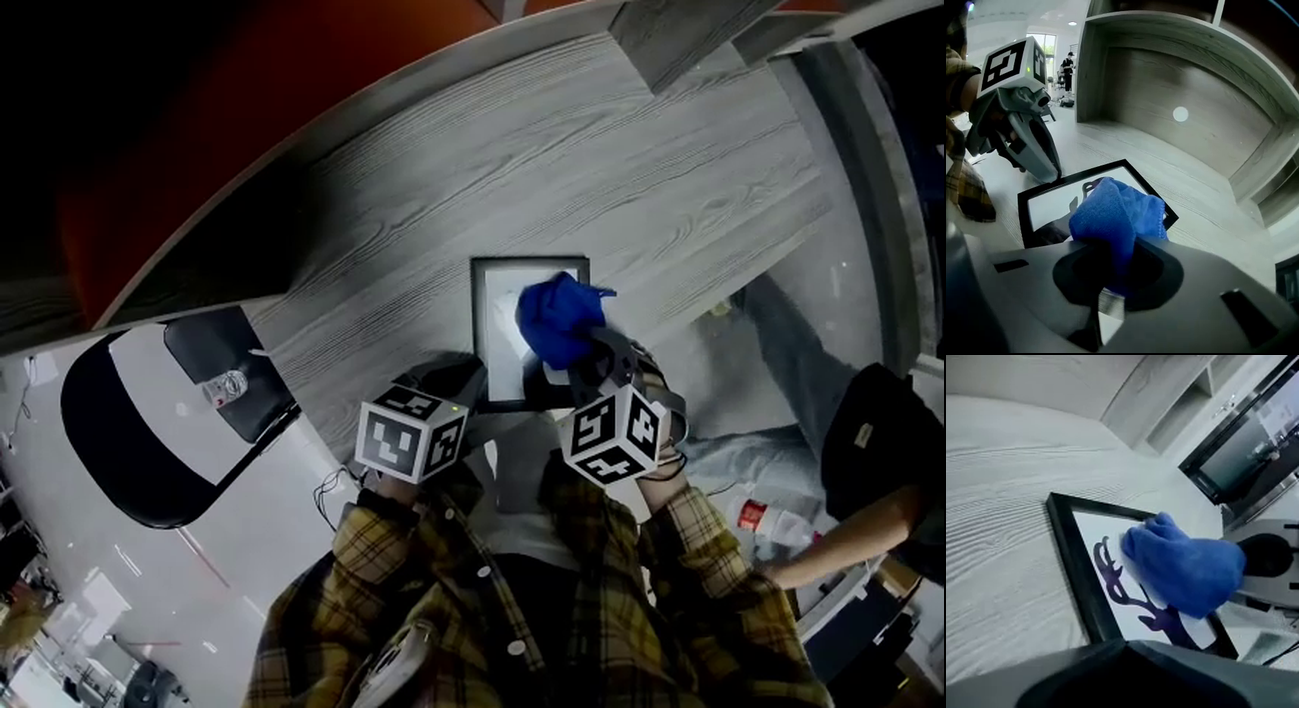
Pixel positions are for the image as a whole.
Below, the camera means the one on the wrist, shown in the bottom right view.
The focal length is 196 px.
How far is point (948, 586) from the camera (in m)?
0.080
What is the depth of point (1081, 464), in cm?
25.1
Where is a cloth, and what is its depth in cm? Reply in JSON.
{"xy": [1179, 561], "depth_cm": 15.1}
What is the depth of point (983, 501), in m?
0.123
